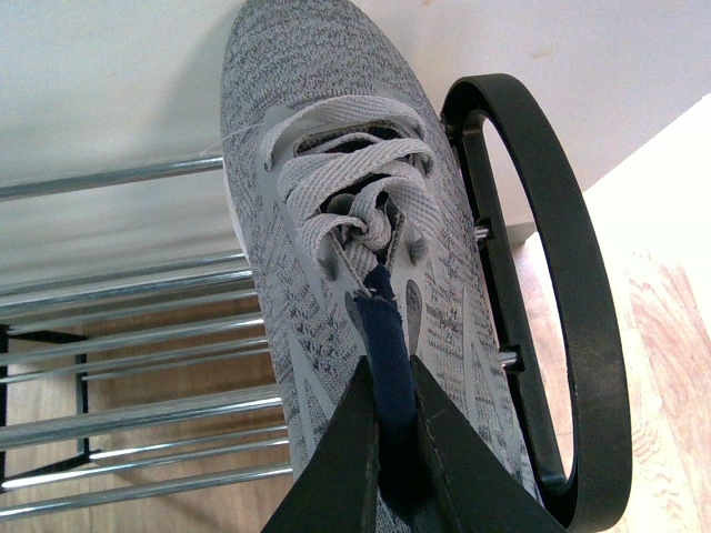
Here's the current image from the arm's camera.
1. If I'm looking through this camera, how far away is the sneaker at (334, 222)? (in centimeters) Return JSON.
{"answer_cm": 9.5}
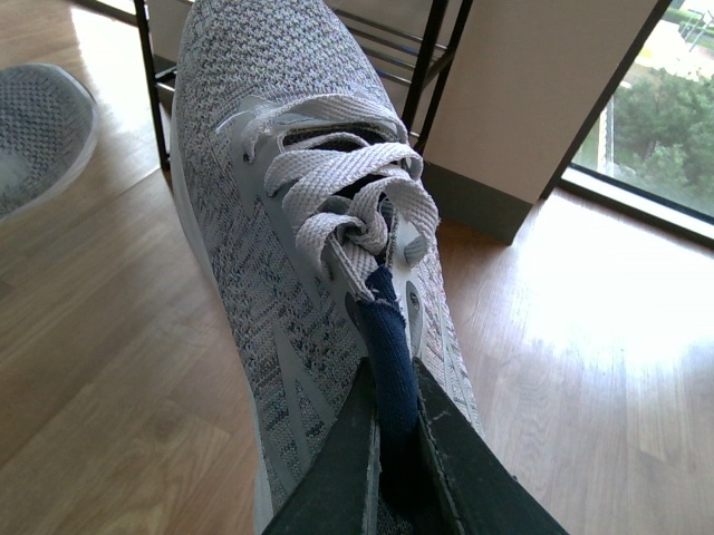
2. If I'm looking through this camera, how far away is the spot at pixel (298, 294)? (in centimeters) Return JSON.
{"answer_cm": 11.0}
